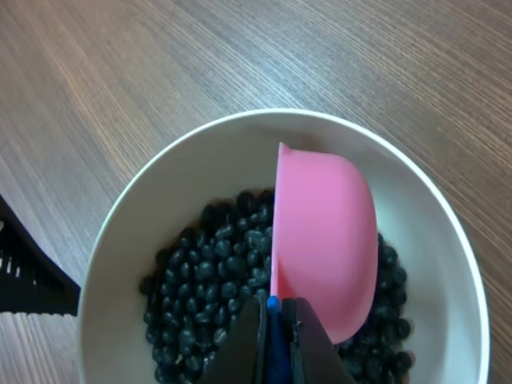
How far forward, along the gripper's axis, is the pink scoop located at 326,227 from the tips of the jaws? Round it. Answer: 3 cm in the pointing direction.
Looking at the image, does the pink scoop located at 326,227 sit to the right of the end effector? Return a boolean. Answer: true
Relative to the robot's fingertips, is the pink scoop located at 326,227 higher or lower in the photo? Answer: In the photo, the pink scoop located at 326,227 appears higher than the robot's fingertips.
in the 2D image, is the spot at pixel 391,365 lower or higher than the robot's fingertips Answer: The spot at pixel 391,365 is lower in the 2D image.
